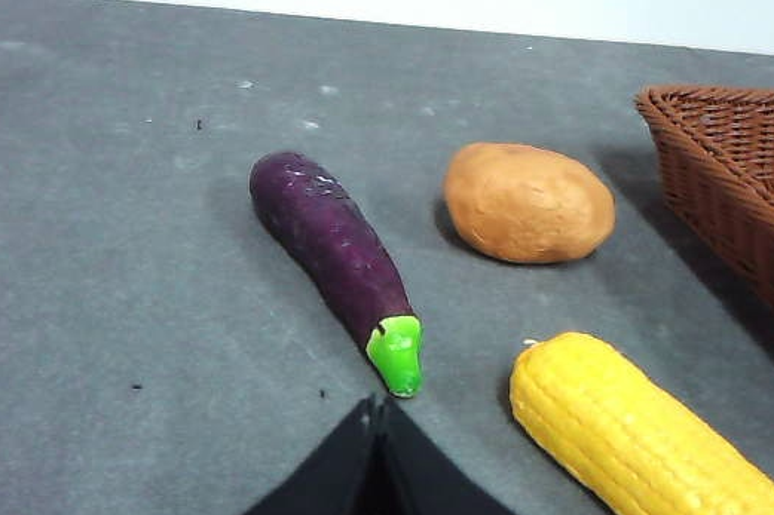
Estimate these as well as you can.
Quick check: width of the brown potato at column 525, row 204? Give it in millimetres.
61
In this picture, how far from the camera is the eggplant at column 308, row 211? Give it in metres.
0.320
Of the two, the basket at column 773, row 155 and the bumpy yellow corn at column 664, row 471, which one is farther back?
basket
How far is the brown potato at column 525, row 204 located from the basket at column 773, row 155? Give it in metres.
0.240
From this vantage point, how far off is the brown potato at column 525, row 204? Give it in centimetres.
33.8
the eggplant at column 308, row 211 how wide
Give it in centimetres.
3.6
